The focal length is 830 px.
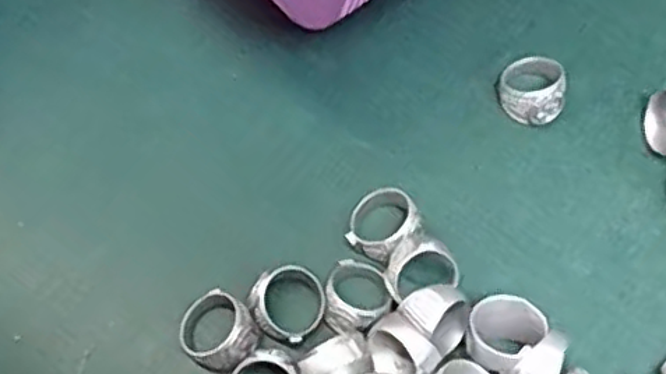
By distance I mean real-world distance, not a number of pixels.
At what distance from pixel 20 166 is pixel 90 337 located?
0.08 meters

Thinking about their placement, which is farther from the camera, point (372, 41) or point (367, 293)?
point (372, 41)

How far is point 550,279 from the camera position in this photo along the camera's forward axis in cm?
30.1

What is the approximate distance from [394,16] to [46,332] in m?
0.18

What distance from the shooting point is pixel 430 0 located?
1.140 feet

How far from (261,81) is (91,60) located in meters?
0.07

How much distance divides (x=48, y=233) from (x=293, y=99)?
107mm

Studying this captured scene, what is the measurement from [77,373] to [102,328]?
1.8cm

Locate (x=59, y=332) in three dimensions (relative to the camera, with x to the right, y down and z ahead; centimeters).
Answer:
(-9.8, 5.2, 29.7)

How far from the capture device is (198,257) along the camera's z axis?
0.31 metres

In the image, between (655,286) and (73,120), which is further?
(73,120)

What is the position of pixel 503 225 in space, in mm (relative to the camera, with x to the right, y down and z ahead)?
(64, 15, 311)

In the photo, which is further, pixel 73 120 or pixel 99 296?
pixel 73 120

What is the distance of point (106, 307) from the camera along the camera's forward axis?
0.30 m

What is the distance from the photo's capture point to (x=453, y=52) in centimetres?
33.9

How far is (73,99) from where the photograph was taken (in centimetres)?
33.8

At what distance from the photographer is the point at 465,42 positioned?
34.1cm

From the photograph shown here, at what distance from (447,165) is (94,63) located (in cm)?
15.0

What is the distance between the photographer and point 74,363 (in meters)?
0.29

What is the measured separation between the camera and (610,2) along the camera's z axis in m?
0.35

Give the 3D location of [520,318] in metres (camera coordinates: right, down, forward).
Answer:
(0.063, 0.045, 0.278)
